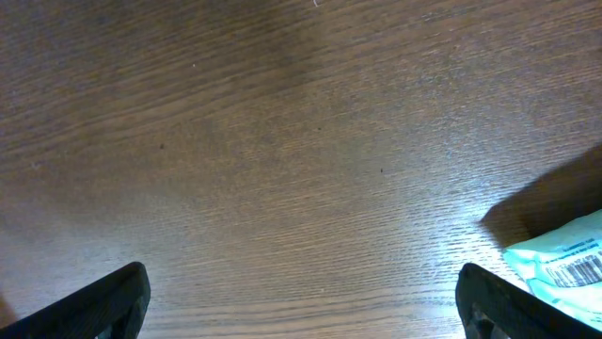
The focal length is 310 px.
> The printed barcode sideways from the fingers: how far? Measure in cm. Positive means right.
14.1
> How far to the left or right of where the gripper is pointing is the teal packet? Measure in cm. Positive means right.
13.4
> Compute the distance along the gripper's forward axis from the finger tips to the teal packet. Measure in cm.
5.3
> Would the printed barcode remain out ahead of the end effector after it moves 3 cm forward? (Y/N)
Y.
